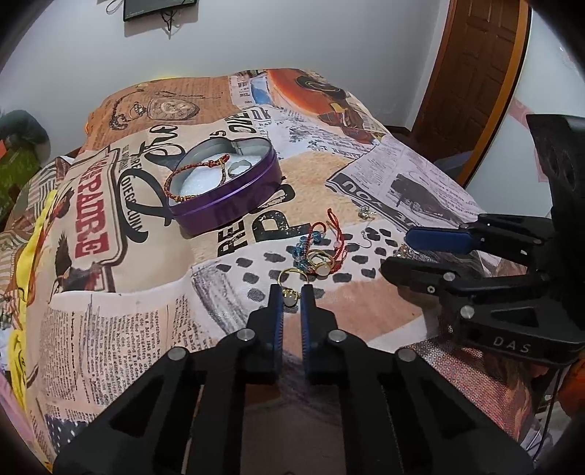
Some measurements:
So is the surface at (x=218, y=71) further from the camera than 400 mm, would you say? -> yes
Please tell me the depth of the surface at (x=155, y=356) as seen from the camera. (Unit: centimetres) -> approximately 10.5 cm
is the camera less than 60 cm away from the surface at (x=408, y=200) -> yes
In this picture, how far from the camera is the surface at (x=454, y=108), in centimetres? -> approximately 127.6 cm
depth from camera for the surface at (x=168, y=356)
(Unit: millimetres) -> approximately 61 mm
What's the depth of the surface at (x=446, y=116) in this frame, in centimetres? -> approximately 137.8 cm
